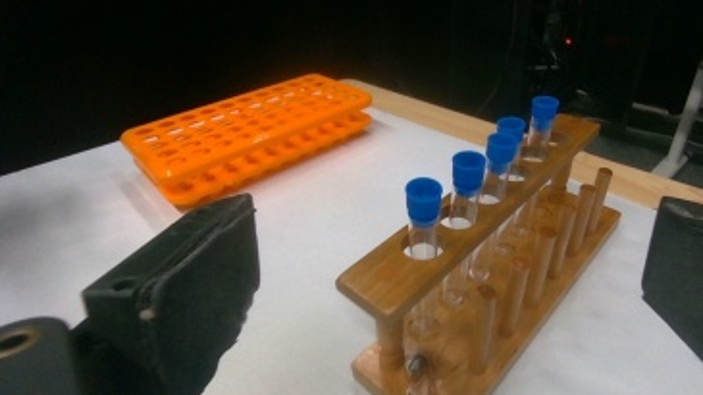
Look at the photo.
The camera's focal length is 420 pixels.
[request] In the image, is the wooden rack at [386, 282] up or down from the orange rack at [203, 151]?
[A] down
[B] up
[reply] A
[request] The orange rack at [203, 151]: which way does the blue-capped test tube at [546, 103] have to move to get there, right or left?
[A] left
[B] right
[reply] A
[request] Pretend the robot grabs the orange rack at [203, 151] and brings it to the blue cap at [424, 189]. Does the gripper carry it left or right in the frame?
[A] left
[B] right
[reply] B
